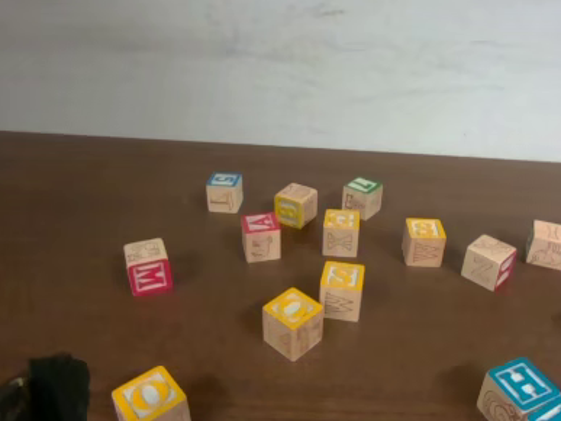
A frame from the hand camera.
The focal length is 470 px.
side offset from the gripper to the wooden block located at column 292, row 317:
Left 18 mm
fingertip advance needed to reach the wooden block located at column 292, row 317:
176 mm
